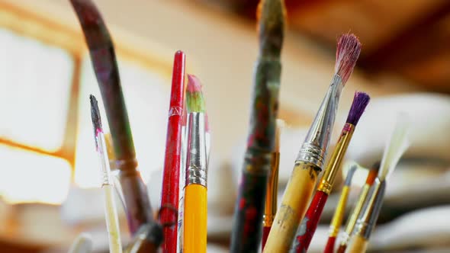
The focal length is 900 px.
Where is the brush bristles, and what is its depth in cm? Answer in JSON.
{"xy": [395, 147], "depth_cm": 42.6}
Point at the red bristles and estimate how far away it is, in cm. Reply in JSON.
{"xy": [346, 56], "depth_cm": 38.8}
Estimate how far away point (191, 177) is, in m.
0.382
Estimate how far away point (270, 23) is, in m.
0.341
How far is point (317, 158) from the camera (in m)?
0.371
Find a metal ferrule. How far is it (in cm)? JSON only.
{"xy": [322, 126], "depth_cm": 38.2}
